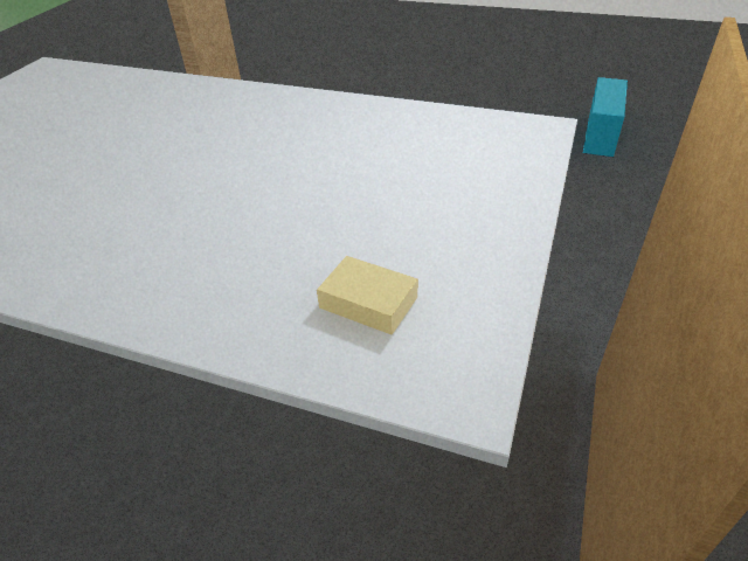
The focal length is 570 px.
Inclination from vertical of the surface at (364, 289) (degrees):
90
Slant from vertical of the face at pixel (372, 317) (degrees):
1
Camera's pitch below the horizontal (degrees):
43
